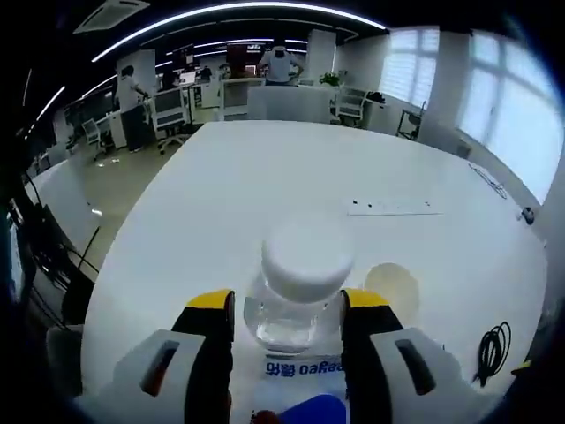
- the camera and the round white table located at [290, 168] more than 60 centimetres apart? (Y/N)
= N
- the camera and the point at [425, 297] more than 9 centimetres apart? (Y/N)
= Y
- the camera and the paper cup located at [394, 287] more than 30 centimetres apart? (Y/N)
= N
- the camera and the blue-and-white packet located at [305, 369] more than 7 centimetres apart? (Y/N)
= Y
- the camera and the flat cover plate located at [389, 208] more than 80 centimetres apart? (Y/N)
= N
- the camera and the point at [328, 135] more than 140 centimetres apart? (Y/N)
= N
